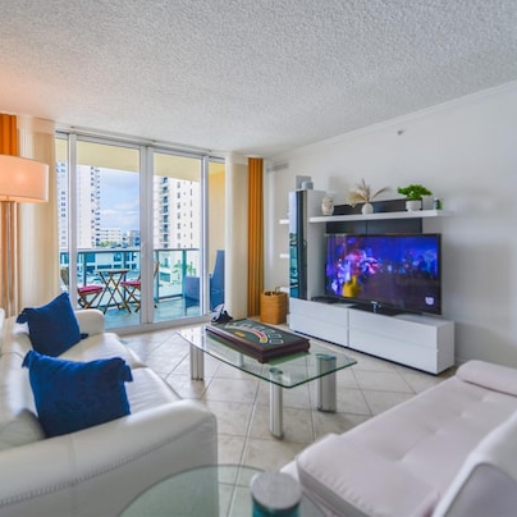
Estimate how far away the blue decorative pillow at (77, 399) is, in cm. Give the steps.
Edges: (28, 379), (133, 379)
Real size ≈ 33.8 cm
Apparent size = 133 − 28 = 105 px
Focal length ≈ 330 px
Distance = focal length × real size ÷ apparent size = 330 × 33.8 ÷ 105 = 106.2 cm
